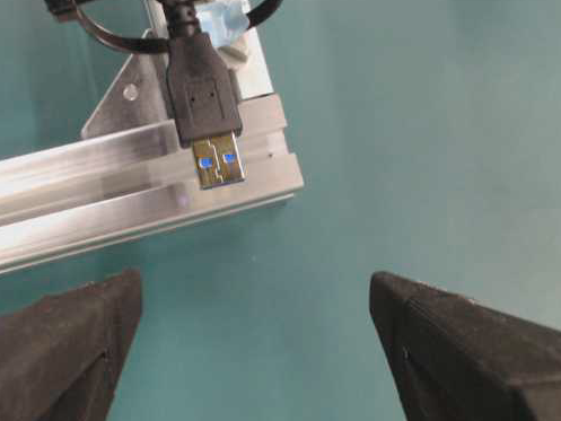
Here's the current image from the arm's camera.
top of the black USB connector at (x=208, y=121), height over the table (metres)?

~0.060m

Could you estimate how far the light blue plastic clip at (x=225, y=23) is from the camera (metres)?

~0.207m

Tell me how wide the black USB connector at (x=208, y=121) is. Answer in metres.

~0.016m

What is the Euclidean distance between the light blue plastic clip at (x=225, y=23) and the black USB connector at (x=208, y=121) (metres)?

~0.043m

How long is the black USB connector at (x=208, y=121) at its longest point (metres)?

~0.039m

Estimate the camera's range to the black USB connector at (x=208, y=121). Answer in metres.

~0.180m

